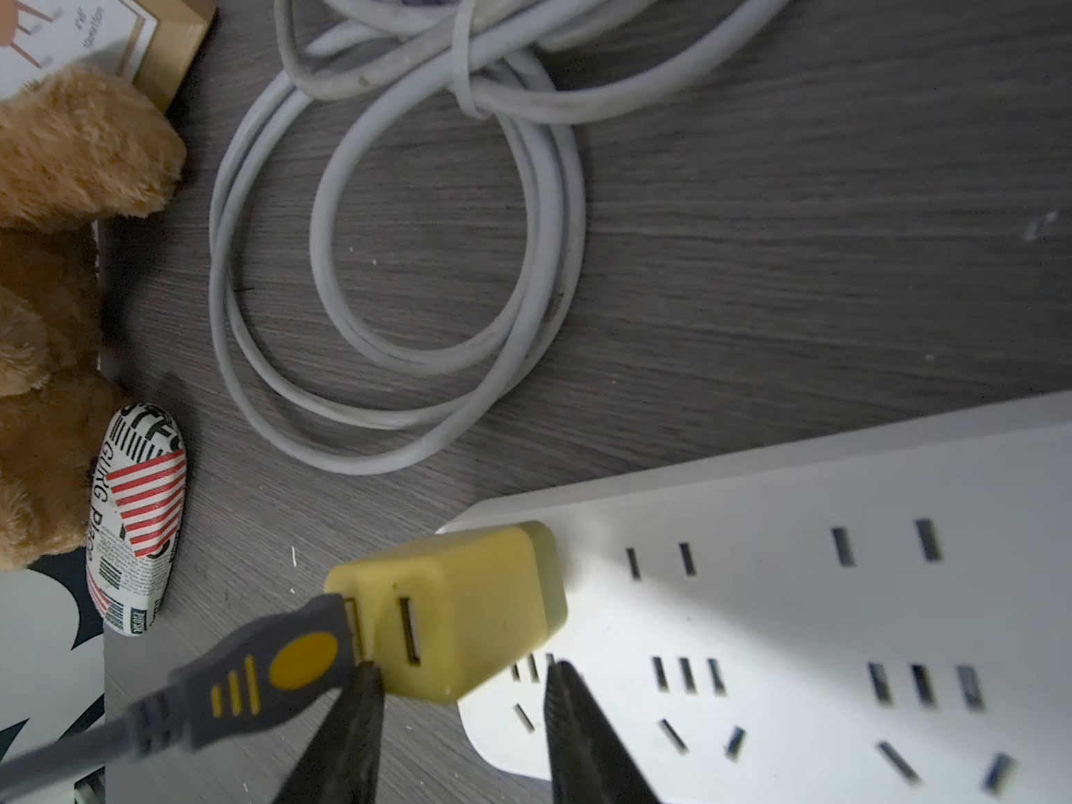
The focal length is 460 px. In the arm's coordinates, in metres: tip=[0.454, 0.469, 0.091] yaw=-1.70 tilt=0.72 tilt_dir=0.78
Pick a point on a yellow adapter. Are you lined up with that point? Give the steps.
Yellow adapter: pixel (461, 609)
Spot straight below the gripper: (476, 682)
Offset right in the image ≈ -0.001 m
Offset up in the image ≈ 0.015 m
Image right, in the arm's axes = (cos(yaw), sin(yaw)) = (cos(-1.70), sin(-1.70)) = (-0.129, -0.992)
Image up, in the arm's axes = (-sin(yaw), cos(yaw)) = (0.992, -0.129)
Move = offset right × image right + offset up × image up = -0.001 × (-0.129, -0.992) + 0.015 × (0.992, -0.129) = (0.015, -0.001) m
Target = tip + move = (0.454, 0.469) + (0.015, -0.001) = (0.469, 0.468) m
Distance to move = √(0.015² + (-0.001)²) = 0.015 m
Lined up (within 0.02 m)? 0.015 < 0.02, so yes
